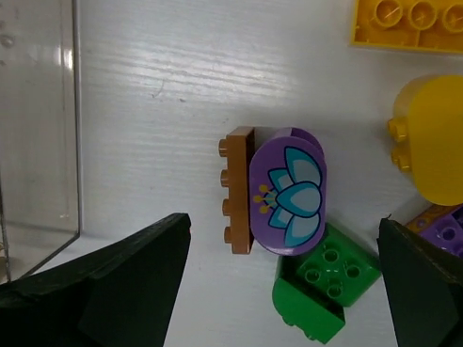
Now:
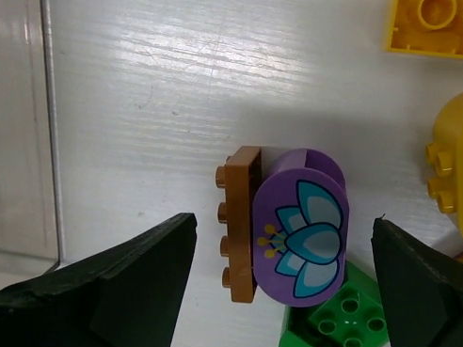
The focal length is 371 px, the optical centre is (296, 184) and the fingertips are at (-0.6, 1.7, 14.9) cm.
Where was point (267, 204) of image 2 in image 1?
[261, 167]
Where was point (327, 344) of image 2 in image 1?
[313, 292]
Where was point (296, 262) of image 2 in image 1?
[285, 216]
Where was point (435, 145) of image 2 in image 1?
[394, 120]
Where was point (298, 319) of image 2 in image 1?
[289, 269]
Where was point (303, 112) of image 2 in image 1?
[289, 99]
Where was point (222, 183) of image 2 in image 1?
[224, 152]
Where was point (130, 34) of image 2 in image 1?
[146, 36]
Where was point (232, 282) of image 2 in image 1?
[233, 238]
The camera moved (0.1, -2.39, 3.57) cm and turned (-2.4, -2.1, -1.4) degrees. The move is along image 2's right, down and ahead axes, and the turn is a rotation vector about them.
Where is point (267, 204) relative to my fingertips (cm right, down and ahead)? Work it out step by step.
In image 1: (261, 167)
Lens distortion: small
Corrected for the turn = (261, 167) rotated by (2.4, 2.1, 1.4) degrees = (275, 151)
Shift in y = 151 - 204 = -53 px
Pixels from centre = 151 - 184 = -33 px
Depth = (focal length * move down - pixels from centre * move ahead) / shift = (371 * (-2.39) - (-33) * 3.57) / (-53) = (-886.69 - (-117.81)) / (-53) = -768.88 / (-53) = 14.5 cm
Right of the camera = (x - centre x) * depth / focal length = (267 - 296) * 14.5 / 371 = -1.1 cm
Down from the camera = (y - centre y) * depth / focal length = (204 - 184) * 14.5 / 371 = 0.8 cm
From the fingertips = (right, down, depth) - fingertips = (-1.1, 0.8, 14.5) - (-0.6, 1.7, 14.9) = (-0.5, -0.9, -0.4) cm
Between the fingers? yes
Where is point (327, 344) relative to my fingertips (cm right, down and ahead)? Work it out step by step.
In image 1: (313, 292)
Lens distortion: small
Corrected for the turn = (313, 292) rotated by (2.4, 2.1, 1.4) degrees = (324, 276)
Shift in y = 276 - 344 = -68 px
Pixels from centre = 276 - 184 = 92 px
Depth = (focal length * move down - pixels from centre * move ahead) / shift = (371 * (-2.39) - 92 * 3.57) / (-68) = (-886.69 - 328.44) / (-68) = -1215.13 / (-68) = 17.9 cm
Right of the camera = (x - centre x) * depth / focal length = (327 - 296) * 17.9 / 371 = 1.5 cm
Down from the camera = (y - centre y) * depth / focal length = (344 - 184) * 17.9 / 371 = 7.7 cm
From the fingertips = (right, down, depth) - fingertips = (1.5, 7.7, 17.9) - (-0.6, 1.7, 14.9) = (2.1, 6.0, 3.0) cm
Between the fingers? no
